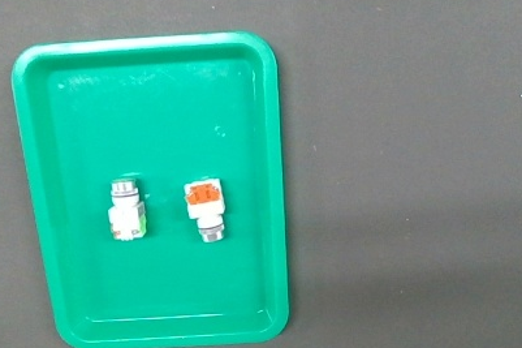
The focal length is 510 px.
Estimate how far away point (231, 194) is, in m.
0.554
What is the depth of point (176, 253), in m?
0.573
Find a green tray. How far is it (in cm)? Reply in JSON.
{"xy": [165, 112], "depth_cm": 53.1}
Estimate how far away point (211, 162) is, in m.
0.545
